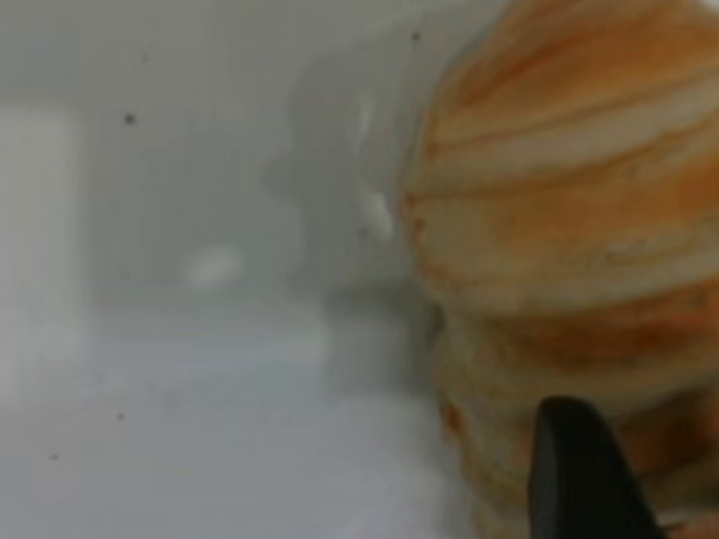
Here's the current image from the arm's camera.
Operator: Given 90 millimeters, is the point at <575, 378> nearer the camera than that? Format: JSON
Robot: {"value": false}
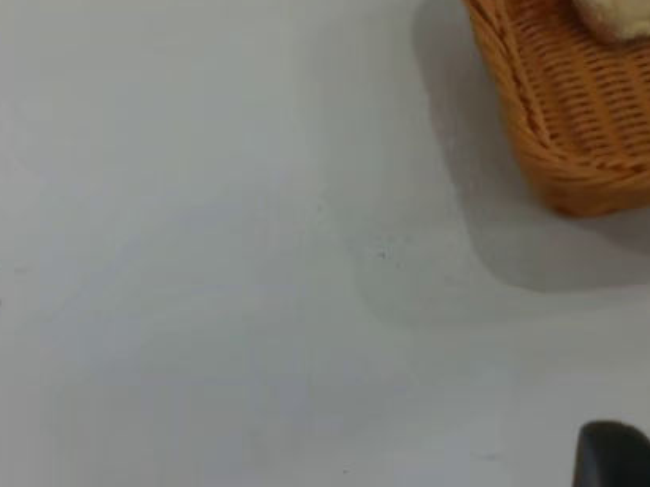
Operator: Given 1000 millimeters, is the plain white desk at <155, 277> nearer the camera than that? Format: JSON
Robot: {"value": true}
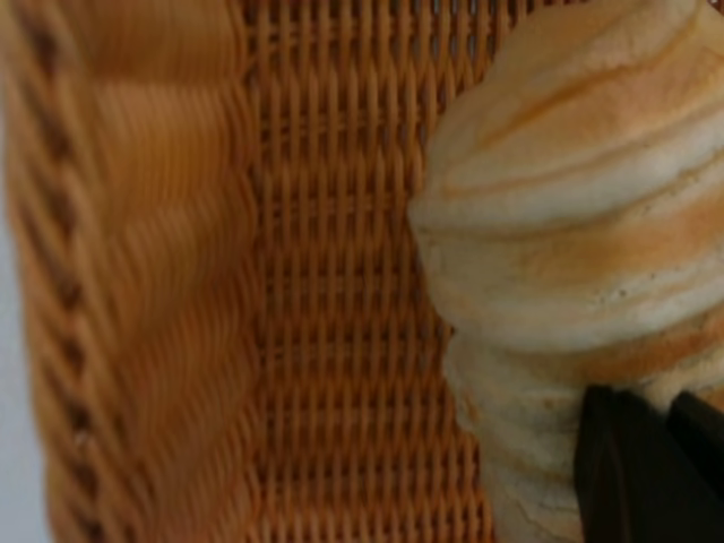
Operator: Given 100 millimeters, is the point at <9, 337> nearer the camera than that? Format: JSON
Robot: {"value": false}
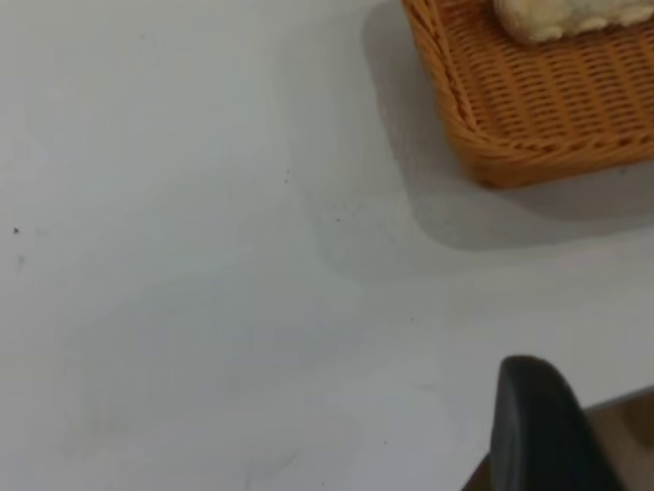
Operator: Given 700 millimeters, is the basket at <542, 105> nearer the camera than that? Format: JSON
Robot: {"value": true}
